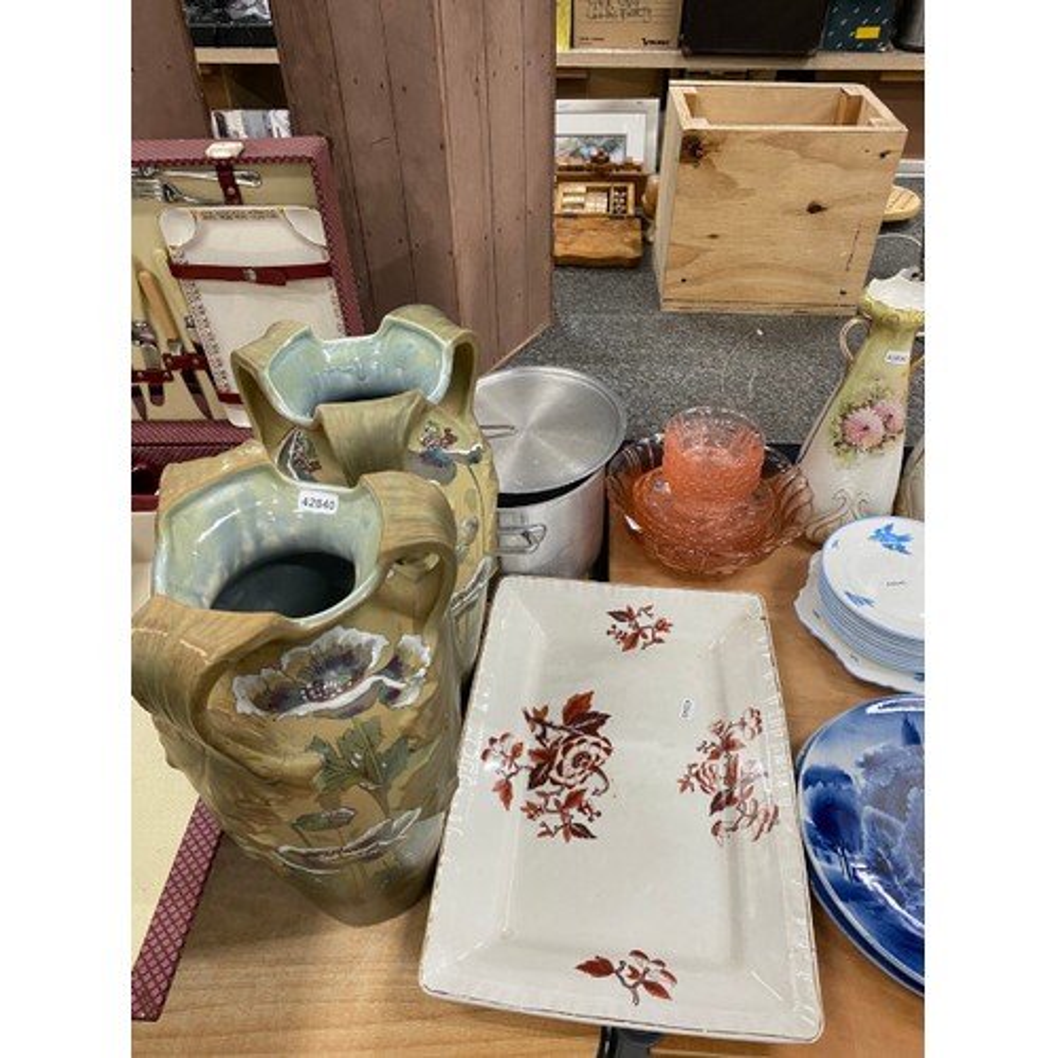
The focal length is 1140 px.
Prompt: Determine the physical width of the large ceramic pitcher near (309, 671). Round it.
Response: 0.2 m.

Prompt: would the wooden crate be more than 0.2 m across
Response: Yes.

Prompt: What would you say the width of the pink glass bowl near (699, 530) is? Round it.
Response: 0.2 m.

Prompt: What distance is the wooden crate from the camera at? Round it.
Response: 1.7 m.

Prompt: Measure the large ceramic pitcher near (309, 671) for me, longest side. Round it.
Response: 0.4 m.

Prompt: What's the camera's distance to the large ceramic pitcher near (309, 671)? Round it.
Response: 0.8 m.

